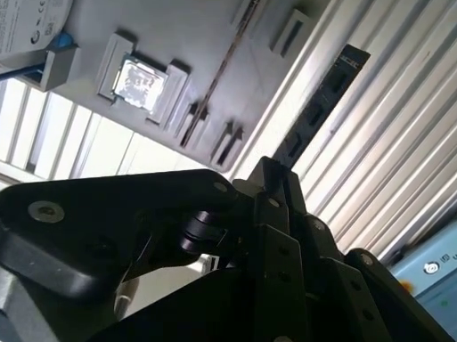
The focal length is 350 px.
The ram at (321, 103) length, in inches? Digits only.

2.2

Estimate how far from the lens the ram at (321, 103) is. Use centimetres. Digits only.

14.4

